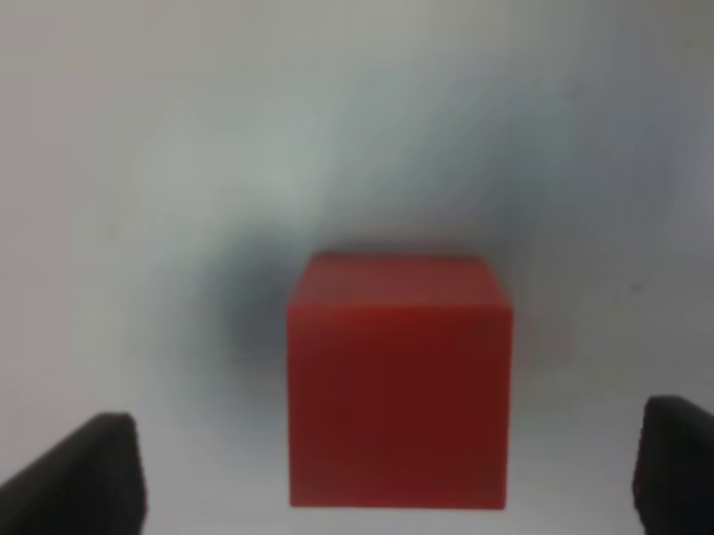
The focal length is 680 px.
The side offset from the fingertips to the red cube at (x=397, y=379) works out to 0.2 inches right.
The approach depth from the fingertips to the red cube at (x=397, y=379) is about 0.2 inches.
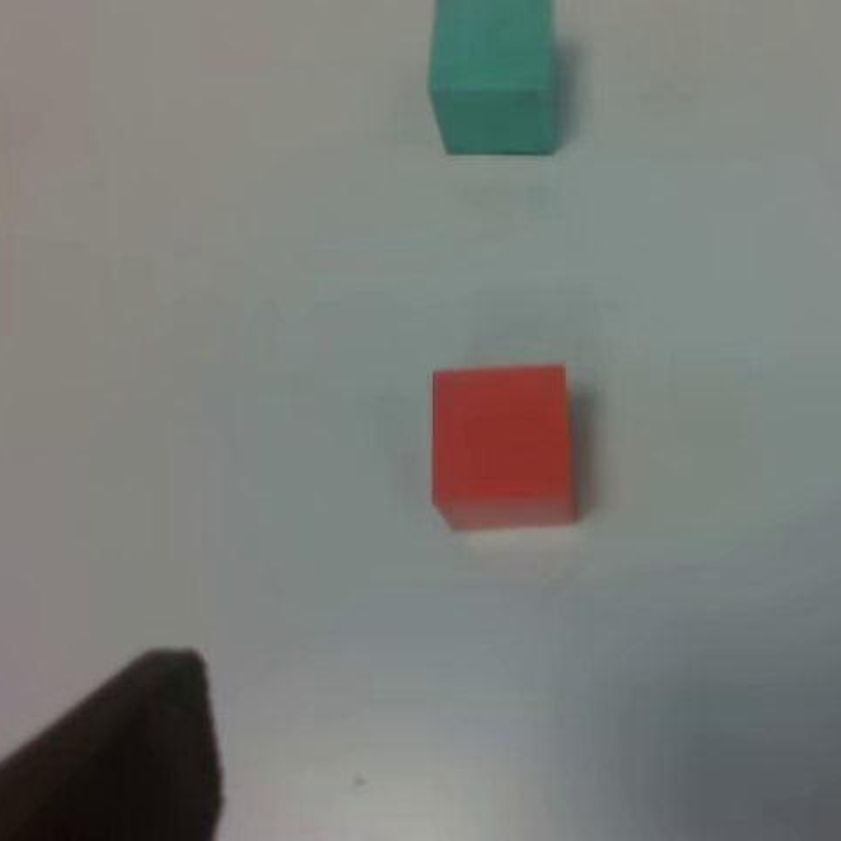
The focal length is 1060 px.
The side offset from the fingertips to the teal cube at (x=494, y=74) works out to 0.4 inches left.
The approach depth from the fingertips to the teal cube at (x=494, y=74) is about 10.9 inches.
